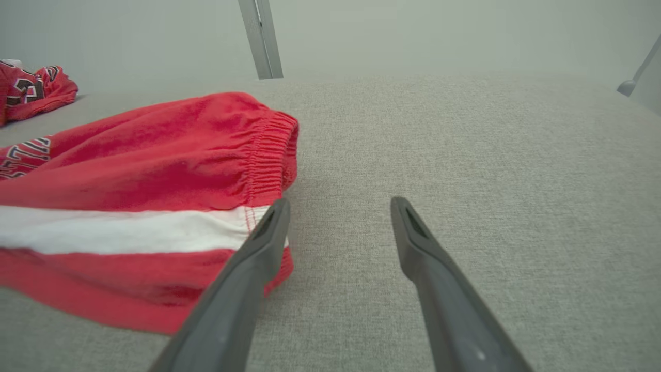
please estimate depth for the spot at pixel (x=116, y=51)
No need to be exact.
about 70 cm

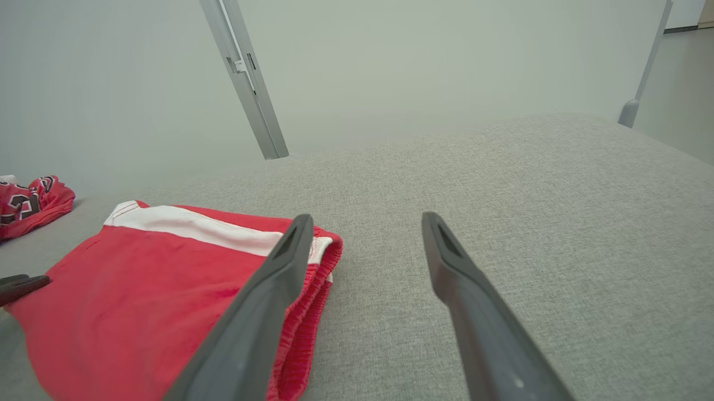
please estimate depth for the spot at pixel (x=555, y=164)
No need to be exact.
about 30 cm

